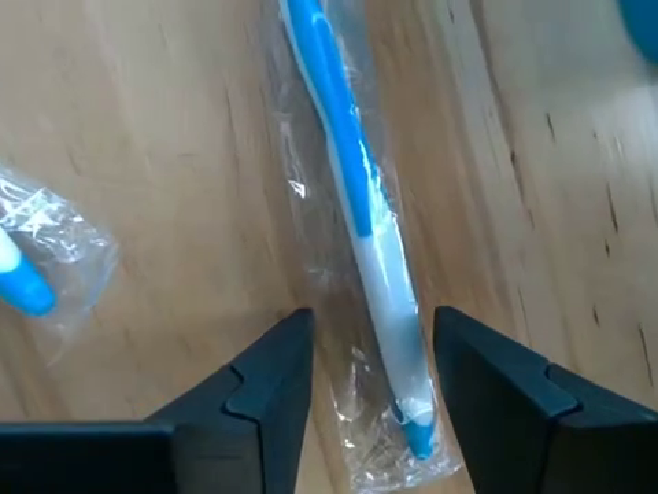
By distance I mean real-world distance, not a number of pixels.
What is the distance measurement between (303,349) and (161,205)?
4.4cm

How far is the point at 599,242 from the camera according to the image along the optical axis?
4.58 inches

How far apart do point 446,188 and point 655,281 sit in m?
0.07

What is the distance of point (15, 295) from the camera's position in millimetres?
91

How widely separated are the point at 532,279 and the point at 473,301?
17mm

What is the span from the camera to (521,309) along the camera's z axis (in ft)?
0.37

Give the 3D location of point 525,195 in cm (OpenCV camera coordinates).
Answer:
(5.0, -1.3, 11.2)

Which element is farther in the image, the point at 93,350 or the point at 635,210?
the point at 635,210

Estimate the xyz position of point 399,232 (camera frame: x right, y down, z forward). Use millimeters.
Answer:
(17, -3, 107)

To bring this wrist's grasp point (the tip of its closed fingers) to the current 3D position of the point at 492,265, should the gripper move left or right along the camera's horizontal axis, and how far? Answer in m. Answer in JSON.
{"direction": "right", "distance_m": 0.029}

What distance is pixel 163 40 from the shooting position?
95 mm

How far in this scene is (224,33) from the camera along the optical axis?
0.10m

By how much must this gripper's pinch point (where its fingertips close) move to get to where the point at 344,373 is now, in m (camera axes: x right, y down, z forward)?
(-0.009, 0.012, -0.002)

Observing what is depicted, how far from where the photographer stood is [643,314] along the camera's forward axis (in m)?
0.12

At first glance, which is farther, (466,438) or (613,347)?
(613,347)

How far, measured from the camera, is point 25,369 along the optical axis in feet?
0.31

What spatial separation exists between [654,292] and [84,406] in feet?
0.48

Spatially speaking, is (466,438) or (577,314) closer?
(466,438)

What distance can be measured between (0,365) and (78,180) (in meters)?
0.04

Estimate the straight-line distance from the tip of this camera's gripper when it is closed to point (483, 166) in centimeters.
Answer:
4.6

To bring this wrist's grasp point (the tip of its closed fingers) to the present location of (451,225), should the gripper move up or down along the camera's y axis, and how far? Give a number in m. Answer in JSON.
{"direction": "up", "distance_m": 0.024}

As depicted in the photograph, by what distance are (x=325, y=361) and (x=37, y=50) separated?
91 millimetres

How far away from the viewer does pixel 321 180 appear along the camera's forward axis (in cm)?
10.3

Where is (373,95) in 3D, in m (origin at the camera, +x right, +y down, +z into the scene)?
(0.010, -0.035, 0.104)

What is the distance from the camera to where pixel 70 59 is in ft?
0.30
